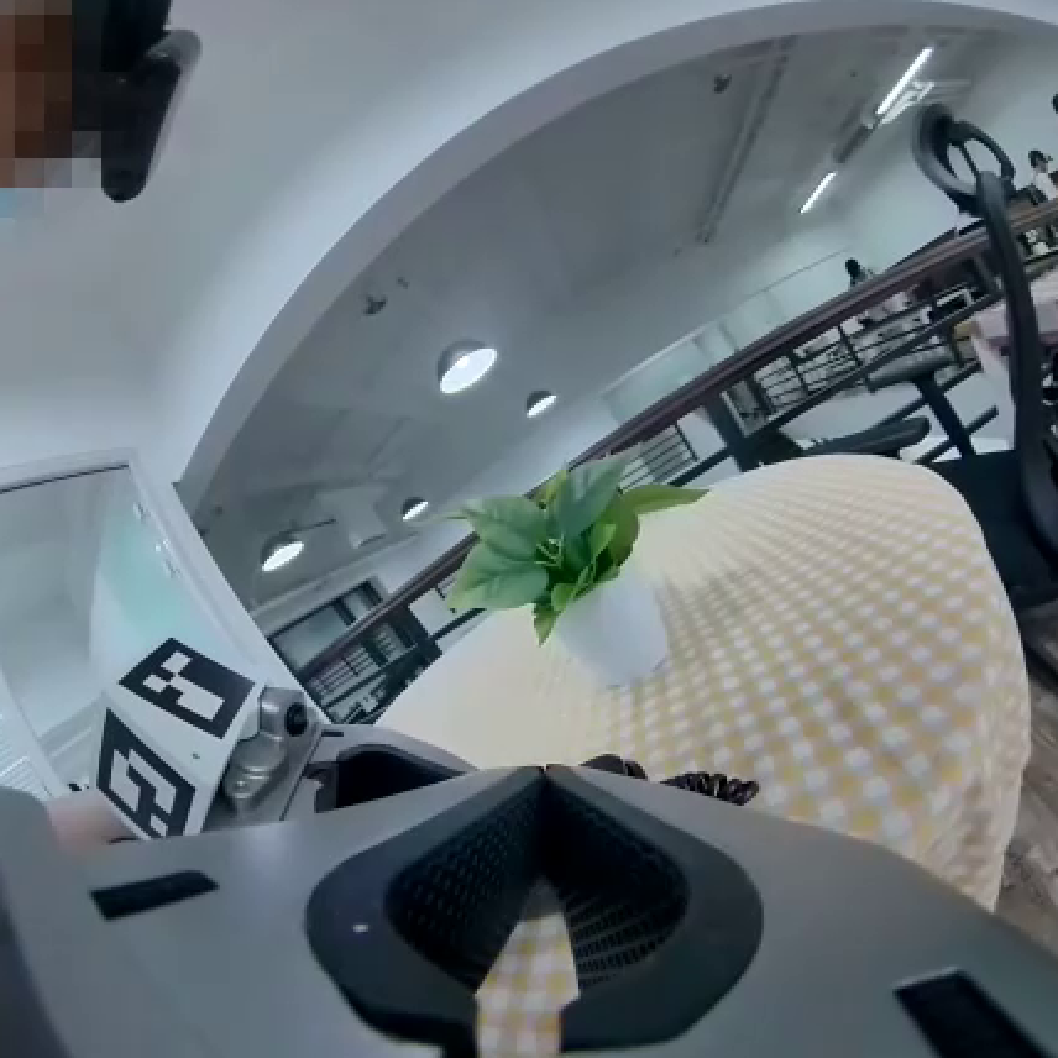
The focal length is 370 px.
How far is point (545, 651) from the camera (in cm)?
52.4
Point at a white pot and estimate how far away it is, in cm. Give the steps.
Pixel: (614, 629)
Endpoints: (579, 660), (659, 606)
Apparent span = √((659 − 579)² + (660 − 606)²) = 97 px
Real span ≈ 8.2 cm
Distance = focal length × real span / apparent span = 370 × 8.2 / 97 = 31.3 cm
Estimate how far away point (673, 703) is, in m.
0.259
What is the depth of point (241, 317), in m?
1.094
